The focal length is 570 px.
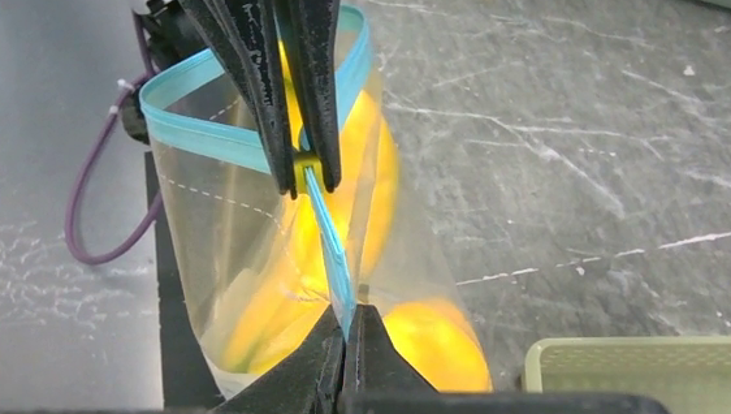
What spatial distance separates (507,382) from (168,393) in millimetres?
282

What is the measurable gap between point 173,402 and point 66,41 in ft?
1.372

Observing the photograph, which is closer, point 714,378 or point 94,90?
point 714,378

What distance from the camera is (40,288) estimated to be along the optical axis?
1.670ft

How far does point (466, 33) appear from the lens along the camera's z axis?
2.027 feet

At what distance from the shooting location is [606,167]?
1.775 feet

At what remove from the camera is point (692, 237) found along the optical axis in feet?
1.660

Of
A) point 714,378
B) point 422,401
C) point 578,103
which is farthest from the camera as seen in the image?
point 578,103

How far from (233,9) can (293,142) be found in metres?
0.040

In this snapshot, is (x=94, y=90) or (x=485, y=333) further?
(x=94, y=90)

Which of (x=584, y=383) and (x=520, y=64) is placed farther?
(x=520, y=64)

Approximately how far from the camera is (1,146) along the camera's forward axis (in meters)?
0.576

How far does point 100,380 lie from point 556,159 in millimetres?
458

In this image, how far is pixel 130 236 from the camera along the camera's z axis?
20.63 inches

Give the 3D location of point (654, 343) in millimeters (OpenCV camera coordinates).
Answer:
(204, 96, 386)

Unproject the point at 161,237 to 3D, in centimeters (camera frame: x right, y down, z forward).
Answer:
(-18.8, 2.9, 52.3)

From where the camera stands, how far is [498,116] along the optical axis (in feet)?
1.873

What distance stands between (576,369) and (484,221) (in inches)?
5.97

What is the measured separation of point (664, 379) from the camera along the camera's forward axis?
452 mm

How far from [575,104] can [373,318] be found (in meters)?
0.509

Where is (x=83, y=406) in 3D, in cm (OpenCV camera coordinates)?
(-23.5, 16.7, 46.1)

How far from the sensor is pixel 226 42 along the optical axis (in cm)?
16.4

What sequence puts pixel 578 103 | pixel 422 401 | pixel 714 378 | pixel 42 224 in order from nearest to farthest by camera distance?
pixel 422 401 → pixel 714 378 → pixel 42 224 → pixel 578 103
